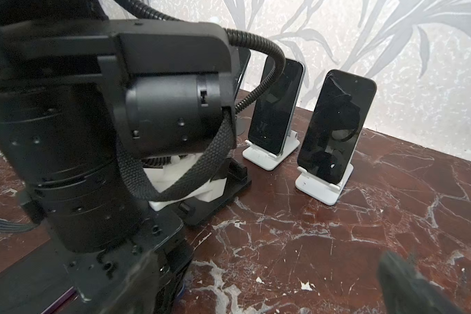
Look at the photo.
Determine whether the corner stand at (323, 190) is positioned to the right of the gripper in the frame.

yes

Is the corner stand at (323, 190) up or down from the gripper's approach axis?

down

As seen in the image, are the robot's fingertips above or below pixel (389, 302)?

above

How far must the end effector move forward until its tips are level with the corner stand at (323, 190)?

217 mm

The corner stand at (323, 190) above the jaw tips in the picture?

yes

